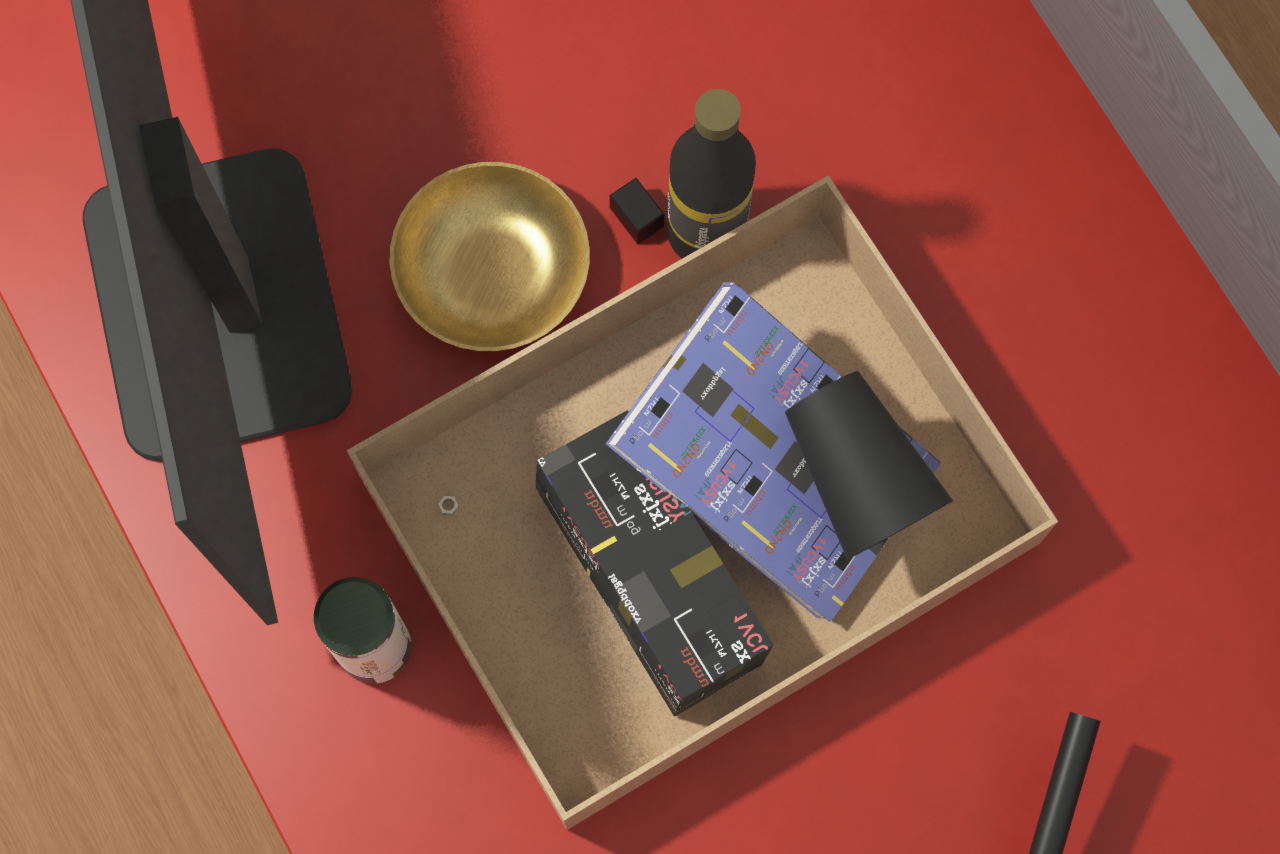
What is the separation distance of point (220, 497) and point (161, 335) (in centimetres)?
13.5

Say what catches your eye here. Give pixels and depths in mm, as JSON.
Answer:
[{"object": "monitor", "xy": [179, 284], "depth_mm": 1457}, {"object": "cup", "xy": [862, 464], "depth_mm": 1530}]

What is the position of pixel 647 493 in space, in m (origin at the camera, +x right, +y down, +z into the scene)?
(0.005, 0.047, 1.583)

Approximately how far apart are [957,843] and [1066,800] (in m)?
0.095

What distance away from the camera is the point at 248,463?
1.664 m

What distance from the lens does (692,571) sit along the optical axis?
1568 mm

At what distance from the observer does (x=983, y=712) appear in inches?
63.70

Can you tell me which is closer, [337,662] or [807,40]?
[337,662]

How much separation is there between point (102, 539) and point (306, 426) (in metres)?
0.764

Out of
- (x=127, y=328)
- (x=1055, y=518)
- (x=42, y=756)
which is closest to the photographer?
(x=1055, y=518)

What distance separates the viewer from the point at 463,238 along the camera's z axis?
1705 mm

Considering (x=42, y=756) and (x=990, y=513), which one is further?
(x=42, y=756)

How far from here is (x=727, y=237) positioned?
1.630 m

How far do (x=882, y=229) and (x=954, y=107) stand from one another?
11.5cm

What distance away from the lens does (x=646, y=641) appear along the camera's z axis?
155.3cm

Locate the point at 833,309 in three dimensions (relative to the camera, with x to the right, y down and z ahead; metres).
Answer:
(0.145, -0.088, 1.692)

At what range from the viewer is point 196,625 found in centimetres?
163.3

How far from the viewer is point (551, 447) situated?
166.4cm
